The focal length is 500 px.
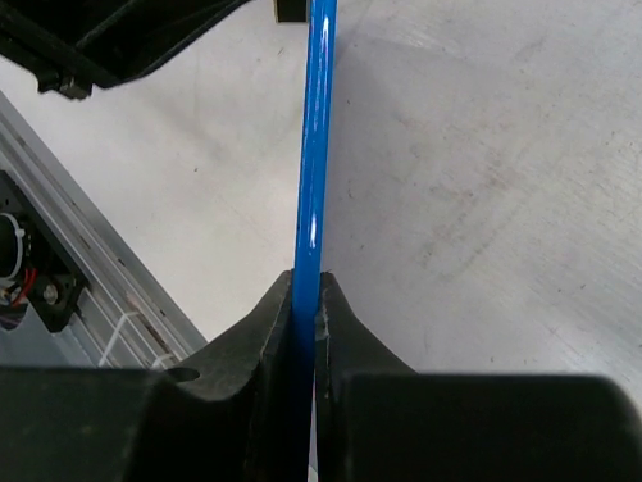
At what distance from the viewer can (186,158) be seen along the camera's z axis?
0.39 meters

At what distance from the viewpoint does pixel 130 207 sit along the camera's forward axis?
425 millimetres

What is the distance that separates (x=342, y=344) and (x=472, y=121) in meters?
0.21

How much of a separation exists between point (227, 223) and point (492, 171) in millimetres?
190

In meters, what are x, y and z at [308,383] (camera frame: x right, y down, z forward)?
(-0.003, 0.031, 0.109)

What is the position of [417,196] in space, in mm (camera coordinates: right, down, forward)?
(54, -25, 283)

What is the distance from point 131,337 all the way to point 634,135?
38.9 cm

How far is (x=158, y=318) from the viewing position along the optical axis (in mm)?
411

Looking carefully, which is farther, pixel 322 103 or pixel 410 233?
pixel 410 233

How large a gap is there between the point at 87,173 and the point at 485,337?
1.235ft

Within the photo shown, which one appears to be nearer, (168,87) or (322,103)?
(322,103)

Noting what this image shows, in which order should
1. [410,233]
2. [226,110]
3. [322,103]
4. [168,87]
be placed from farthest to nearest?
[168,87], [226,110], [410,233], [322,103]

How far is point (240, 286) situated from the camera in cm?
35.7

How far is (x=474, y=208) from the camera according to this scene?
26.5 cm

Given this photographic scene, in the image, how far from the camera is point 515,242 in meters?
0.25

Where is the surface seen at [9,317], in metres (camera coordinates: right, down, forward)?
(-0.329, 0.081, 0.533)

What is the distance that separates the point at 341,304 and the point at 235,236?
0.25m

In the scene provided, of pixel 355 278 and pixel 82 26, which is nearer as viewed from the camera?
pixel 82 26

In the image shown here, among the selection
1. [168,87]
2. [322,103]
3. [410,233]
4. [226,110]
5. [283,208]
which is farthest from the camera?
[168,87]

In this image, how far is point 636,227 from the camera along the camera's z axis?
225mm

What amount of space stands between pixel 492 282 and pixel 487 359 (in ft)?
0.13

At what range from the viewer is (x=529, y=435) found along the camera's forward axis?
3.3cm

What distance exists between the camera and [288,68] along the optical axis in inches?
13.09
